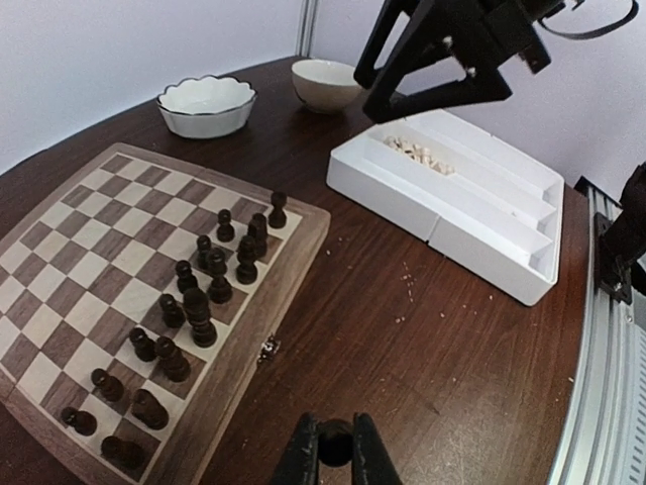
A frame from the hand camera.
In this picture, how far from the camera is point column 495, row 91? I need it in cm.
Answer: It's roughly 14.8 centimetres from the lens.
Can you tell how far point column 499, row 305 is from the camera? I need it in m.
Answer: That's 0.306 metres.
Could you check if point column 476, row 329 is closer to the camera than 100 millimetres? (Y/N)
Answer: N
